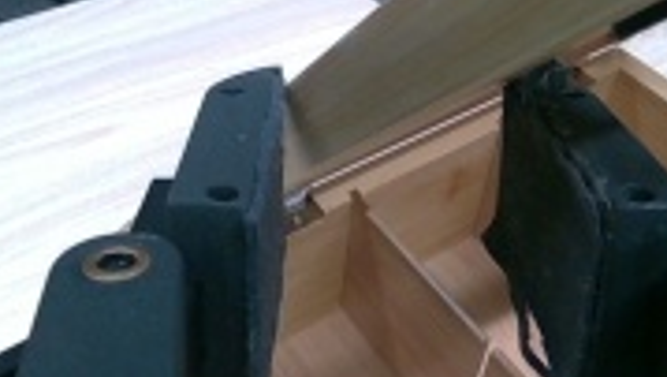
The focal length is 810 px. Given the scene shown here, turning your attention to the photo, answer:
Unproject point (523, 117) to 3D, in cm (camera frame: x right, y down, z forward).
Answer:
(2.3, -0.9, 9.7)

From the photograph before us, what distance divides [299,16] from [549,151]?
0.41 m

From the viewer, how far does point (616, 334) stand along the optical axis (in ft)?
0.27

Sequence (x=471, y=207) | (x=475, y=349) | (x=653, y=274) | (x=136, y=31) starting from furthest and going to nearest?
(x=136, y=31)
(x=471, y=207)
(x=475, y=349)
(x=653, y=274)

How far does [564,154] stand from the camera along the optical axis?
0.284 ft

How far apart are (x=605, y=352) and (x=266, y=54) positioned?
39.2 centimetres

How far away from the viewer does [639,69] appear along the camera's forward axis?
331mm

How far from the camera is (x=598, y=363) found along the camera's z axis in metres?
0.08

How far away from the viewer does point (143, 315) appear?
6.6 centimetres

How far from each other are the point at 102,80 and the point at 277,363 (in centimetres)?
19.9

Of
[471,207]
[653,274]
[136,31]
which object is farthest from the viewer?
[136,31]

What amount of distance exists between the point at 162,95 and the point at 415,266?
0.21m

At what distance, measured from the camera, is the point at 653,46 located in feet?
1.56

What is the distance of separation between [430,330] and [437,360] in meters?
0.01

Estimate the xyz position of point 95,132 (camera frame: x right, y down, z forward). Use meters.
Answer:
(-0.120, -0.029, 0.406)

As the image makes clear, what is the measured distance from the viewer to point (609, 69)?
13.10 inches

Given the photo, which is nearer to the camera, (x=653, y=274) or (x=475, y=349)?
(x=653, y=274)

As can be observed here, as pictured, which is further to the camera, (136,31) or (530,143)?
(136,31)

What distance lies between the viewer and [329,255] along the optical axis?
30.2cm

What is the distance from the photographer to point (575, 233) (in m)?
0.08

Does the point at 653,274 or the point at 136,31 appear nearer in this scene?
the point at 653,274

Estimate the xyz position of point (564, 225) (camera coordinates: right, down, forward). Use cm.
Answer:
(2.4, 0.4, 8.6)
